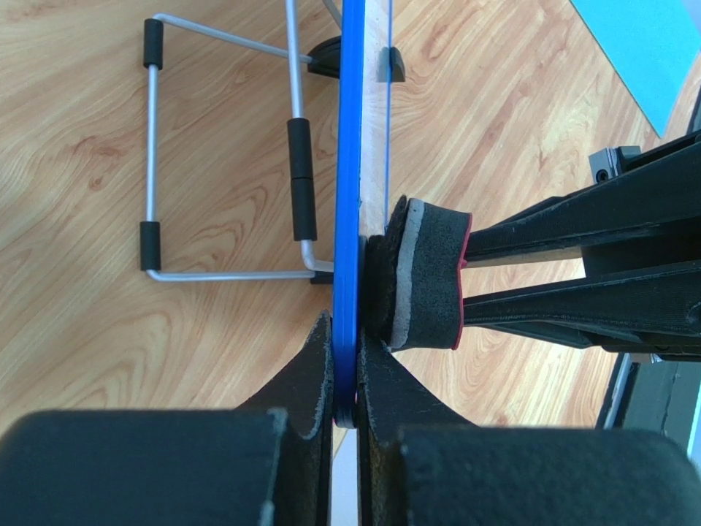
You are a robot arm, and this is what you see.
Query: What distance is the spot at pixel [221, 172] from the camera at? Report lengths in meters.
Result: 0.296
Query: distance from the spot at pixel [611, 63] to the spot at pixel [303, 269]? Report lengths in meters.
Result: 0.528
Query: Range to the spot at pixel [44, 42]? Report lengths in meters.
Result: 0.254
Query: Depth estimate for the spot at pixel [303, 269], please. Report lengths in meters.
Result: 0.314
Query: Give me the range from the camera to the spot at pixel [308, 78]. Report lengths in meters.
Result: 0.344
